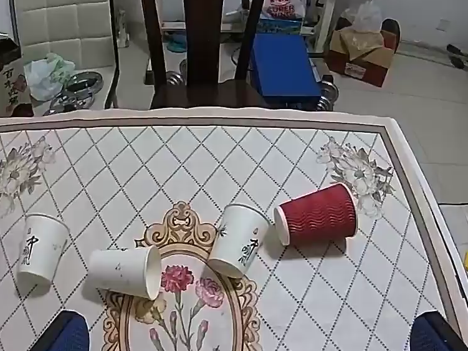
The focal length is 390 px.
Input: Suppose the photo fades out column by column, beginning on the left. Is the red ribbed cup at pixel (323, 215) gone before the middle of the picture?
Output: no
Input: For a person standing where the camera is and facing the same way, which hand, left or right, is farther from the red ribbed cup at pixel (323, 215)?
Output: left
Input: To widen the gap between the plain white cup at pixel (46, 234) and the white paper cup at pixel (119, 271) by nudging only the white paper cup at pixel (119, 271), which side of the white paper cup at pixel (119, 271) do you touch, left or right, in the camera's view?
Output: left
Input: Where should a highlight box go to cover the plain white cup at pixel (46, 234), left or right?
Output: left
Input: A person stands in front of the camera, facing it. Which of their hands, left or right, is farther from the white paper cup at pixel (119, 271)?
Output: left
